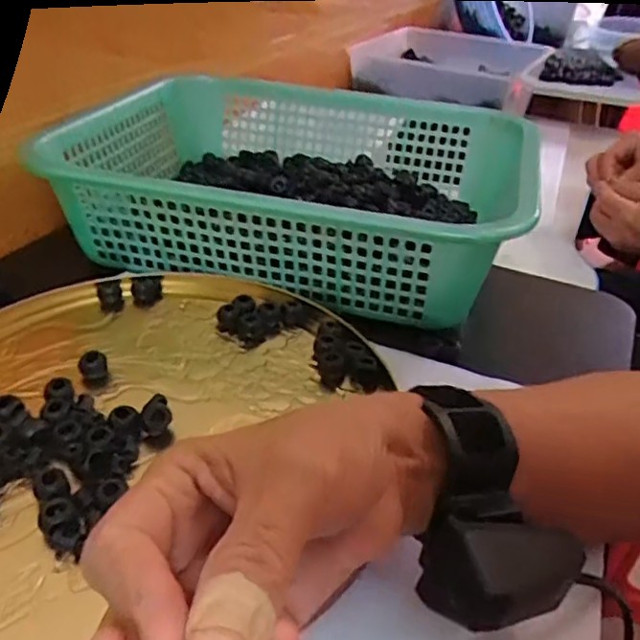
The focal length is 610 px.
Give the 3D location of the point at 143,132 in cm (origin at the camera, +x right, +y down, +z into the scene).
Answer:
(-18.0, -19.1, 61.9)

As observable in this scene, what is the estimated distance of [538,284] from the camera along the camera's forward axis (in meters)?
0.546

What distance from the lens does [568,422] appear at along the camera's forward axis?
0.273 meters

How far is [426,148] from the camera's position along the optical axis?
25.59 inches

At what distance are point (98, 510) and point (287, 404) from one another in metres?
0.124

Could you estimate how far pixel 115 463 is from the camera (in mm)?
315

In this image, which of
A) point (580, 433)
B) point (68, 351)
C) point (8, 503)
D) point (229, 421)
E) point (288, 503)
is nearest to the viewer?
point (288, 503)

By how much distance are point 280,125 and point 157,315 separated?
322 millimetres

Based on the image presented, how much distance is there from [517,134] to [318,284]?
0.296 meters

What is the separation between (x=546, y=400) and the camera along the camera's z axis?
0.932ft

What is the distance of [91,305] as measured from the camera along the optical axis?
45.7 cm

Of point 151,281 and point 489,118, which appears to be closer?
point 151,281

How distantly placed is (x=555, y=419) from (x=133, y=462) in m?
0.216

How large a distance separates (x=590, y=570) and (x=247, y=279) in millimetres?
295

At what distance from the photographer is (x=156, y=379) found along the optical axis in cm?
38.5

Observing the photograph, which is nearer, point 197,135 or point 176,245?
point 176,245

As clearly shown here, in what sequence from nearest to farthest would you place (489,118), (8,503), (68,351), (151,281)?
(8,503)
(68,351)
(151,281)
(489,118)

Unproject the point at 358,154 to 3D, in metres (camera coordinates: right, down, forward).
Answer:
(0.042, -0.179, 0.658)

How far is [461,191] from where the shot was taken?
0.696 m

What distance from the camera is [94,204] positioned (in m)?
0.466

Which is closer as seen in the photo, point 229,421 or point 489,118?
point 229,421

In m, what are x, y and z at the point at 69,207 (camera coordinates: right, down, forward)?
(-0.197, -0.089, 0.478)

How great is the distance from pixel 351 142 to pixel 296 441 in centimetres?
52.9
